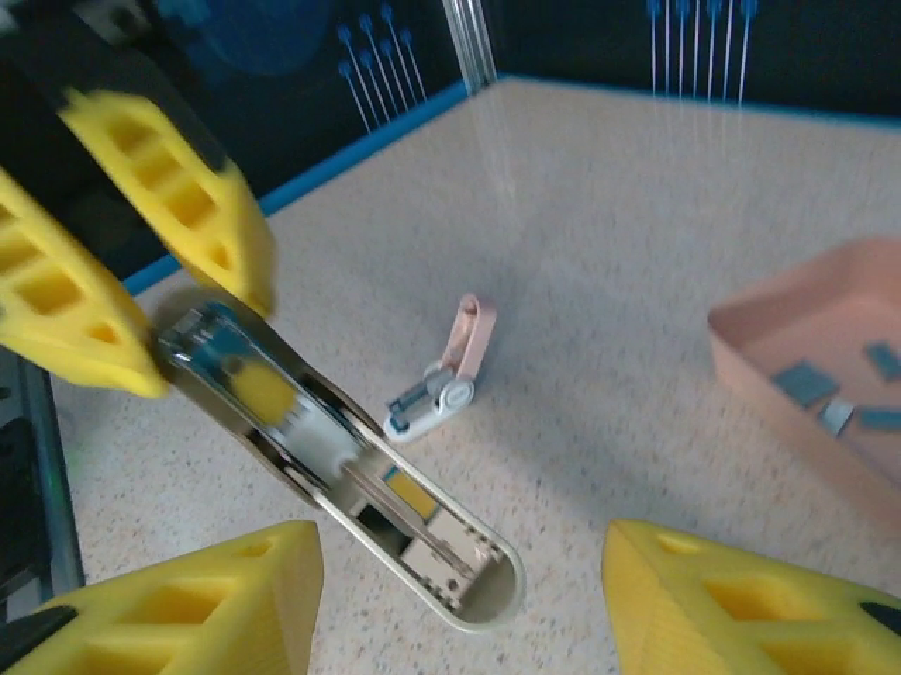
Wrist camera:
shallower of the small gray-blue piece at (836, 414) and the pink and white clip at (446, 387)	small gray-blue piece
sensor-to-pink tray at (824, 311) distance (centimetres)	34.9
